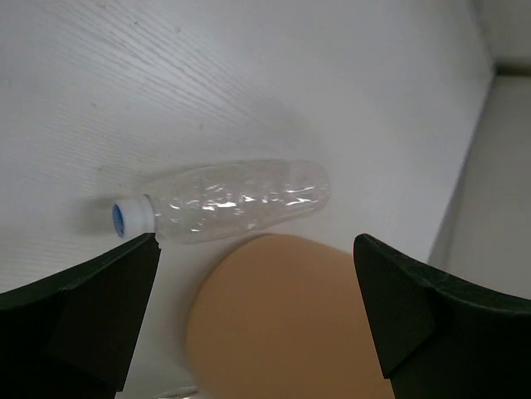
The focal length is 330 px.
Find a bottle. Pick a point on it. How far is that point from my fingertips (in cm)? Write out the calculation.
Where the fingertips would meet: pixel (255, 239), depth ≈ 14.9 cm
Bottle: pixel (220, 201), depth ≈ 32.9 cm
Ahead = object depth - fingertip depth = 32.9 - 14.9 = 18.0 cm
Right of the fingertips ≈ -4.2 cm
Down from the fingertips ≈ -1.9 cm
Distance = sqrt(ahead^2 + right^2 + down^2) = sqrt(18.0^2 + (-4.2)^2 + (-1.9)^2) = 18.6 cm
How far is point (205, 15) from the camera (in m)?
0.271
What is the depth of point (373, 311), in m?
0.124
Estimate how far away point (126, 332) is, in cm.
11.6
